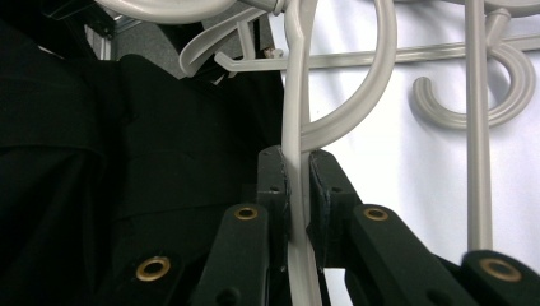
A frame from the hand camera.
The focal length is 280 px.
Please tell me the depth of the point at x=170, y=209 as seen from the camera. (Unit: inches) 9.1 inches
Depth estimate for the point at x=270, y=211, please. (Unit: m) 0.078 metres
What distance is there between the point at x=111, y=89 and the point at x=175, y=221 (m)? 0.162 metres
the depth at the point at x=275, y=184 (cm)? 8.3 centimetres
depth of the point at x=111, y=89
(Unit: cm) 28.8 centimetres
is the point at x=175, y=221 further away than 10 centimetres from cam yes
